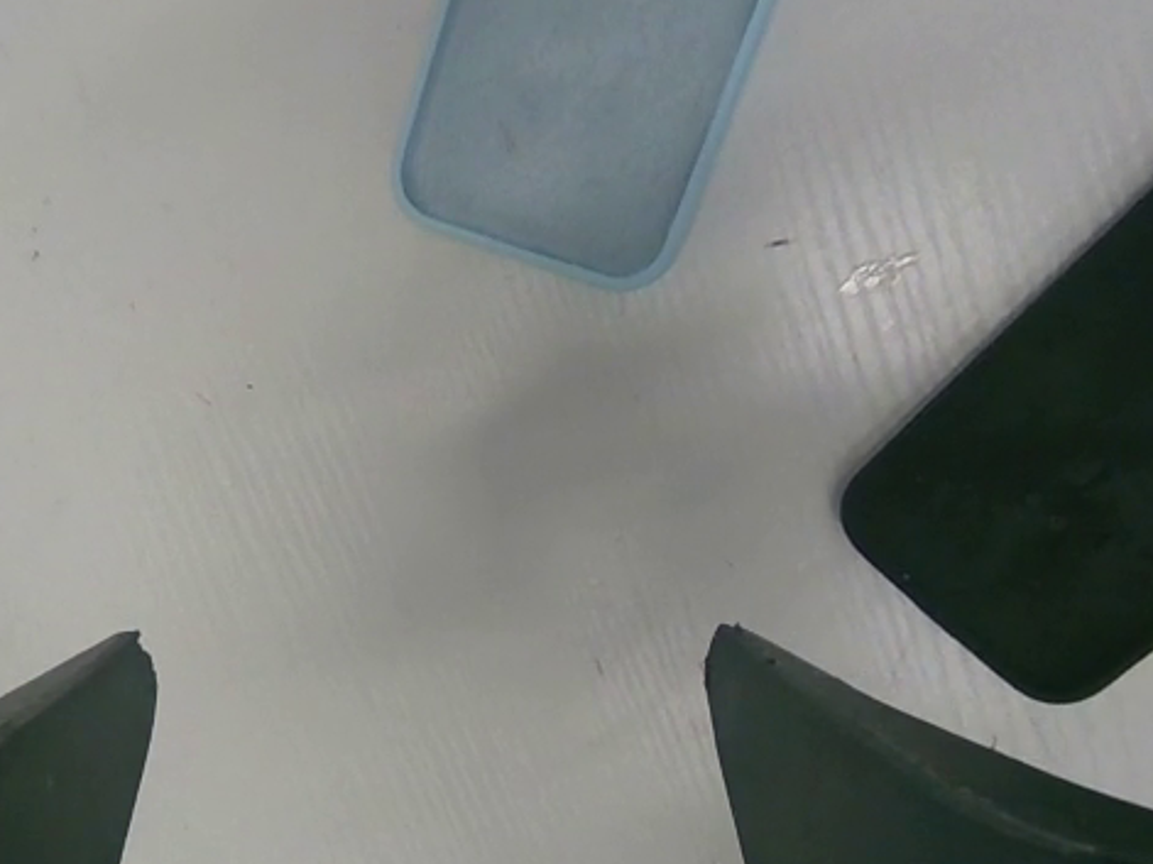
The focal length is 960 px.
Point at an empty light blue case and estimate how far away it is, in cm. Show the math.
Pixel: (596, 89)
Opposite edges: (441, 20), (725, 120)
Apparent size = √((725 − 441)² + (120 − 20)²) = 301 px
Actual size ≈ 7.5 cm
Depth = focal length × actual size ÷ apparent size = 960 × 7.5 ÷ 301 = 23.9 cm
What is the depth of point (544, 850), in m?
0.285
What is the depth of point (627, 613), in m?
0.262
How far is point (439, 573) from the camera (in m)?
0.275
